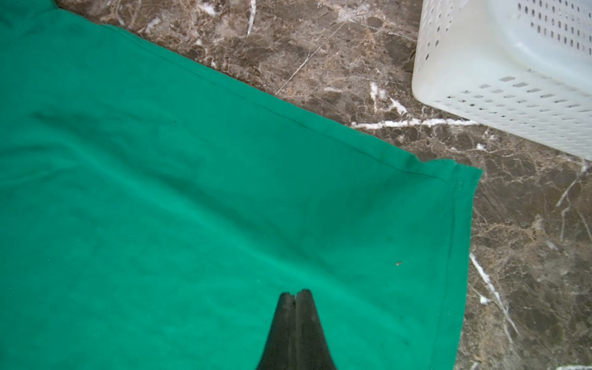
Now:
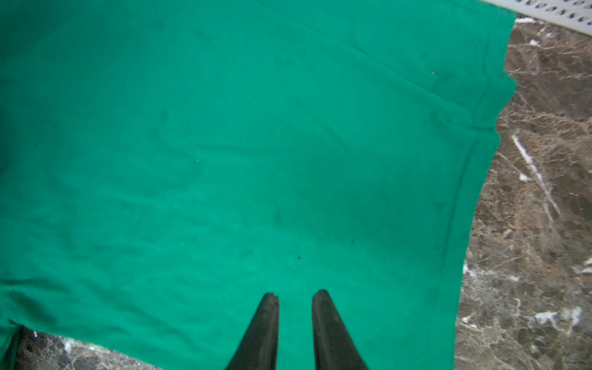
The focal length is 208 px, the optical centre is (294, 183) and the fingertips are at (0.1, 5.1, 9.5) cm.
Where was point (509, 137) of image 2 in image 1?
[468, 258]
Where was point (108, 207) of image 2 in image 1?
out of view
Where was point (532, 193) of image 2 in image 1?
[492, 315]
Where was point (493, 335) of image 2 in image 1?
out of view
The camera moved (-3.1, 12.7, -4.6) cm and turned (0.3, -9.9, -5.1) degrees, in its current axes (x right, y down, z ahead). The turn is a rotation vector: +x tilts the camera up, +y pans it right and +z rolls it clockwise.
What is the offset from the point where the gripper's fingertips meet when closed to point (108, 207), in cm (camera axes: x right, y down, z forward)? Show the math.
Match in image 1: out of view, so can't triangulate
Depth ≈ 20.0 cm
Right of the camera ≈ -18.0 cm
Down from the camera ≈ 2.1 cm
From the fingertips = (right, down, depth) - fingertips = (-18.0, 2.1, 20.0) - (0.1, 5.1, 9.5) = (-18.1, -3.0, 10.5) cm
Between the fingers? no
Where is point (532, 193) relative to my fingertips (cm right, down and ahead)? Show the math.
Match in image 1: (492, 315)
Lens distortion: small
Corrected for the turn = (492, 315) rotated by (-0.3, 9.9, 5.1) degrees = (559, 367)
Disparity in y = 367 - 193 = 174 px
Pixels from centre = 367 - 183 = 184 px
Depth = (focal length · move down - pixels from centre · move ahead) / disparity = (208 · 12.7 - 184 · (-4.6)) / 174 = (2641.6 - (-846.4)) / 174 = 3488 / 174 = 20.0 cm
Right of the camera = (x - centre x) · depth / focal length = (532 - 294) · 20.0 / 208 = 22.9 cm
Down from the camera = (y - centre y) · depth / focal length = (193 - 183) · 20.0 / 208 = 1.0 cm
From the fingertips = (right, down, depth) - fingertips = (22.9, 1.0, 20.0) - (0.1, 5.1, 9.5) = (22.8, -4.1, 10.5) cm
Between the fingers? no
